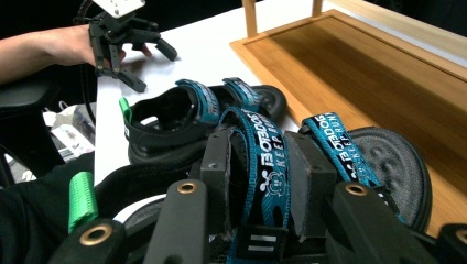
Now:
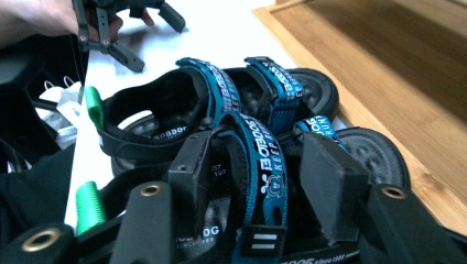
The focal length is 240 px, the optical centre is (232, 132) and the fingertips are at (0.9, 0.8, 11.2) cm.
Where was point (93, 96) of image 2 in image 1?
[125, 102]
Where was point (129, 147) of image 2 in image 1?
[147, 136]
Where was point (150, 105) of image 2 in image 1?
[157, 112]
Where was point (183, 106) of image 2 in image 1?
[179, 113]
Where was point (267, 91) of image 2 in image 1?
[237, 100]
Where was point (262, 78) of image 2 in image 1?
[234, 92]
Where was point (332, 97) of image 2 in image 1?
[281, 103]
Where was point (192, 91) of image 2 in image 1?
[186, 102]
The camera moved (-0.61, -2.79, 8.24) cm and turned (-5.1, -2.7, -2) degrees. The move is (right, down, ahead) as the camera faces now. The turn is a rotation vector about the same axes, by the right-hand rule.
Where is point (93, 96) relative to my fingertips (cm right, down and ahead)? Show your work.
Match in image 1: (125, 102)
Lens distortion: small
With the camera's turn undone = (125, 102) rotated by (5.1, 2.7, 2) degrees = (138, 77)
Parallax in x = 138 - 93 = 45 px
Pixels from centre = 138 - 232 = -94 px
Depth = (focal length × move right - pixels from centre × move ahead) / parallax = (240 × (-0.61) - (-94) × 8.24) / 45 = (-146.4 - (-774.56)) / 45 = 628.16 / 45 = 14.0 cm
Right of the camera = (x - centre x) × depth / focal length = (93 - 232) × 14.0 / 240 = -8.1 cm
Down from the camera = (y - centre y) × depth / focal length = (96 - 132) × 14.0 / 240 = -2.1 cm
From the fingertips = (right, down, depth) - fingertips = (-8.1, -2.1, 14.0) - (0.9, 0.8, 11.2) = (-9.0, -2.9, 2.8) cm
Between the fingers? no
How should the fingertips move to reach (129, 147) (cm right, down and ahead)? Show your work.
Match in image 1: (147, 136)
Lens distortion: small
With the camera's turn undone = (147, 136) rotated by (5.1, 2.7, 2) degrees = (160, 112)
Parallax in y = 112 - 147 = -35 px
Pixels from centre = 112 - 132 = -20 px
Depth = (focal length × move down - pixels from centre × move ahead) / parallax = (240 × (-2.79) - (-20) × 8.24) / (-35) = (-669.6 - (-164.8)) / (-35) = -504.8 / (-35) = 14.4 cm
Right of the camera = (x - centre x) × depth / focal length = (129 - 232) × 14.4 / 240 = -6.2 cm
Down from the camera = (y - centre y) × depth / focal length = (147 - 132) × 14.4 / 240 = 0.9 cm
From the fingertips = (right, down, depth) - fingertips = (-6.2, 0.9, 14.4) - (0.9, 0.8, 11.2) = (-7.1, 0.1, 3.2) cm
Between the fingers? no
